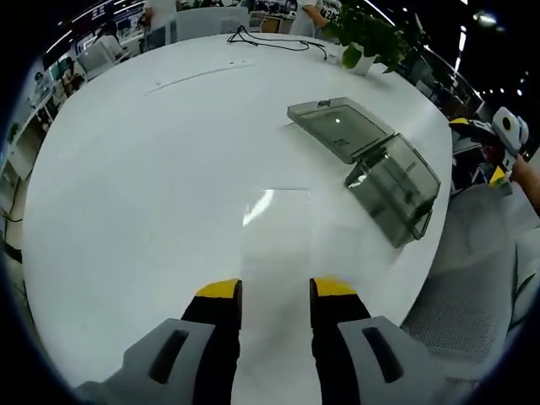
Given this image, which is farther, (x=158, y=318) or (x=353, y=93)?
(x=353, y=93)

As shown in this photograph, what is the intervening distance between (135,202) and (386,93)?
78.5 centimetres

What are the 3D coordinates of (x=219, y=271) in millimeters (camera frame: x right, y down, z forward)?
(-47, 61, 142)

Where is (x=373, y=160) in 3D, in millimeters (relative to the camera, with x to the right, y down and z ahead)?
(152, -62, 236)

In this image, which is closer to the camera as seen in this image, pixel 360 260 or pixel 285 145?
pixel 360 260

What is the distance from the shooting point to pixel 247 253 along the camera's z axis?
0.15 meters

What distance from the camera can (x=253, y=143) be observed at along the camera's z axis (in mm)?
217

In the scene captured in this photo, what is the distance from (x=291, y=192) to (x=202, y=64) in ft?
1.43

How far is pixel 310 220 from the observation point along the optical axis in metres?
0.18

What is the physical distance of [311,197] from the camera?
19.5 cm

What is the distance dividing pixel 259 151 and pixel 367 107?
1.088 feet

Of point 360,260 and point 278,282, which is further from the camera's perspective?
point 360,260

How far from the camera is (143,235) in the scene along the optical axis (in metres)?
0.14

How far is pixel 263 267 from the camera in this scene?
150 millimetres

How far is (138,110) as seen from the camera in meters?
0.22

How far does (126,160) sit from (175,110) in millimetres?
118

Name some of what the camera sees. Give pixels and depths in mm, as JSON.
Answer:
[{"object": "table", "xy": [152, 186], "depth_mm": 166}]

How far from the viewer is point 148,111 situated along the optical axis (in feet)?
0.73
